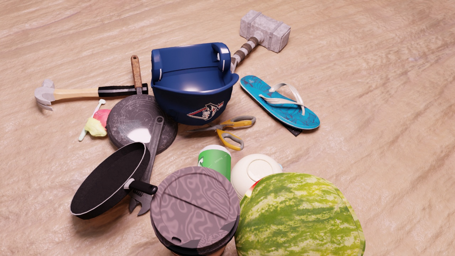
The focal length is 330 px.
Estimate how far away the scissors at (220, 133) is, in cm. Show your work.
Edge pixels: (189, 131), (248, 115)
True span across the line of sight ≈ 17.4 cm
Span in the image = sqrt((248 - 189)^2 + (131 - 115)^2) = 61 px
Depth = focal length * true span / span in the image = 330 * 17.4 / 61 = 94.1 cm
